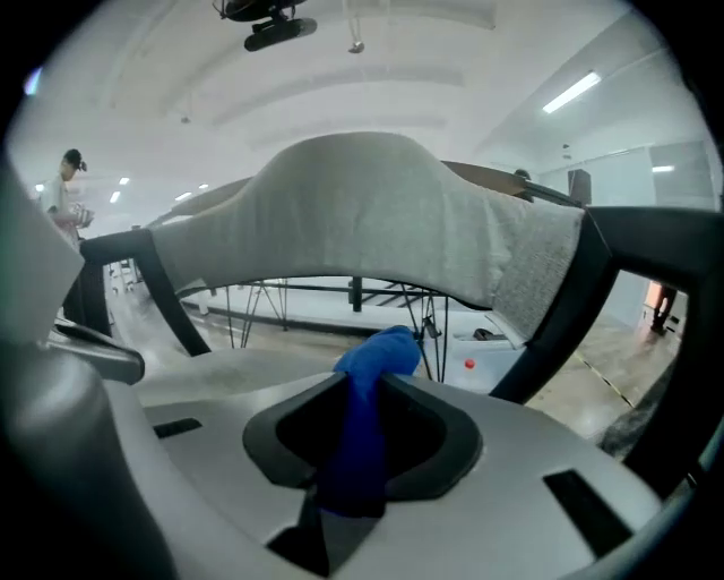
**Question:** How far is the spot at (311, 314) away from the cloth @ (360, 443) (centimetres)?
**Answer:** 109.0cm

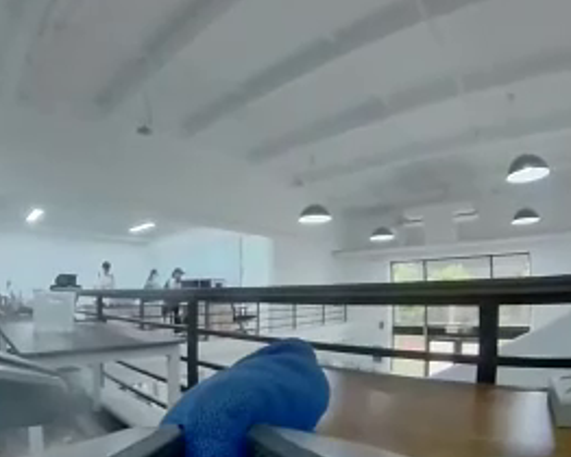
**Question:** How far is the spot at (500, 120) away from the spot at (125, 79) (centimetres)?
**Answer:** 495.5cm

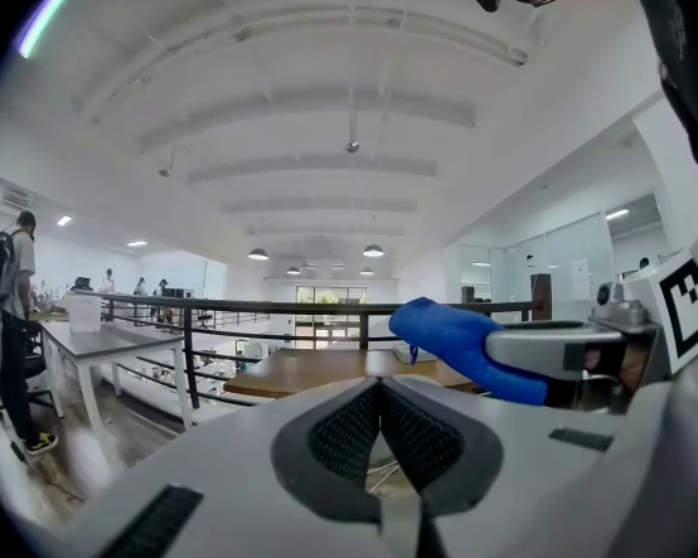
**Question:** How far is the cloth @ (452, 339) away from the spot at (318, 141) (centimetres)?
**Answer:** 363.8cm

